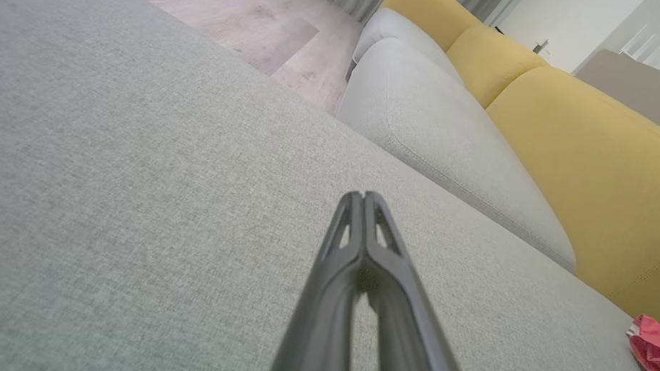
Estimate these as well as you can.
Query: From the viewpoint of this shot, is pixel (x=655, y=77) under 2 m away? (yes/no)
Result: yes
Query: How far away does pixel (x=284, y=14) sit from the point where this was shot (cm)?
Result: 199.6 cm
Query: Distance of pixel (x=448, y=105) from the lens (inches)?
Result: 34.9 in
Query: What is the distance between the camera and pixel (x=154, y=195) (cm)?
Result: 18.7 cm
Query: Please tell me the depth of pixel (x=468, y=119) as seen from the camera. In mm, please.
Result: 916 mm
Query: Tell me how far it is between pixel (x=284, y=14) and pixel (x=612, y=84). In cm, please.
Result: 169.0 cm
